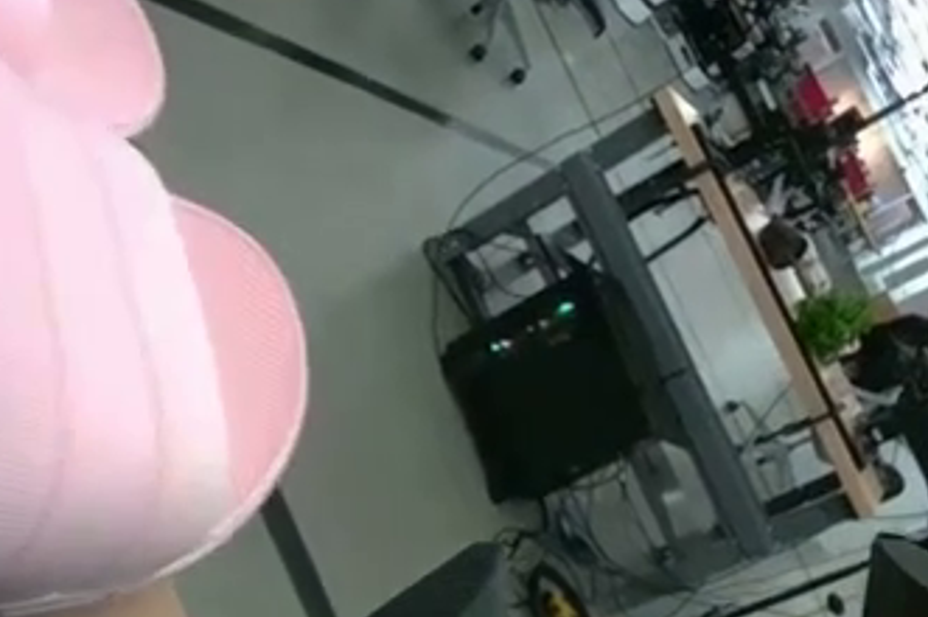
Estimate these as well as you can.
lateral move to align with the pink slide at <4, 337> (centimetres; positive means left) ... +9
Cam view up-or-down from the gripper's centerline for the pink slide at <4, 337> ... up
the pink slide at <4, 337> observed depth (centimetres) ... 12
